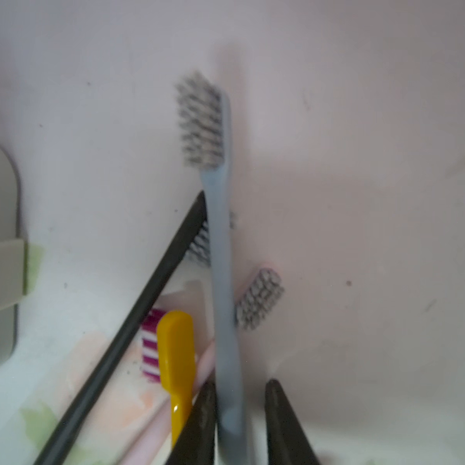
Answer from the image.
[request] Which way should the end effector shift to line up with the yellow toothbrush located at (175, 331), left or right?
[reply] Confirmed: left.
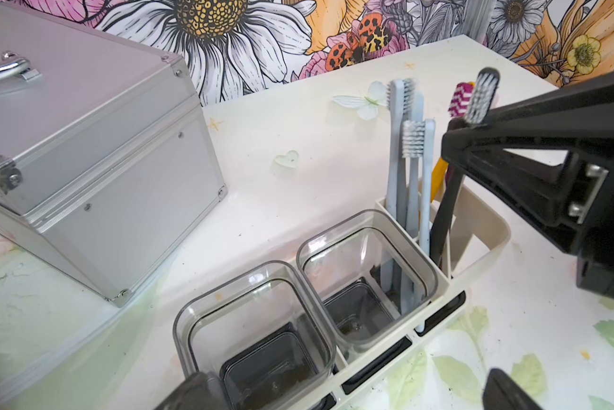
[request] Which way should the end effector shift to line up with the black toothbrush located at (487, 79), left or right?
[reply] Confirmed: right.
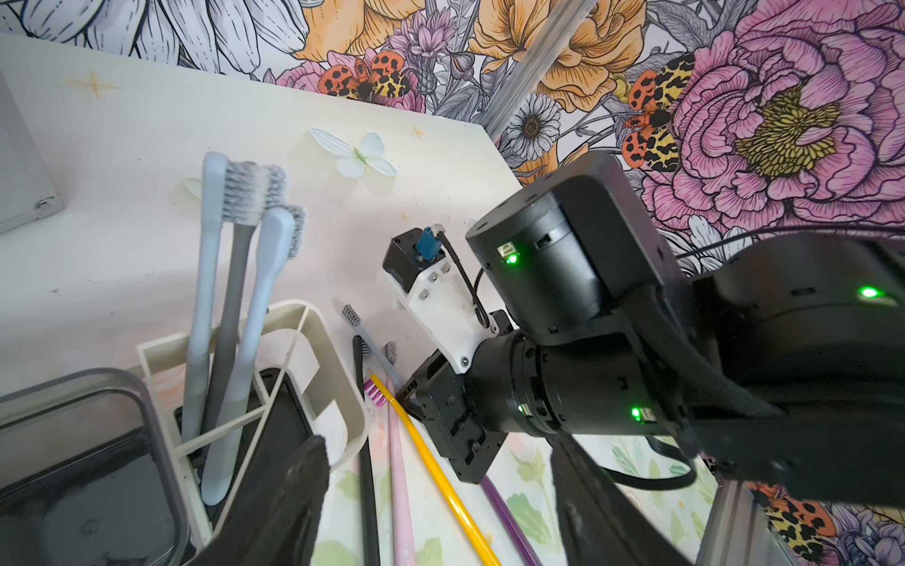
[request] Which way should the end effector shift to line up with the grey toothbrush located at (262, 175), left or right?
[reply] Confirmed: left.
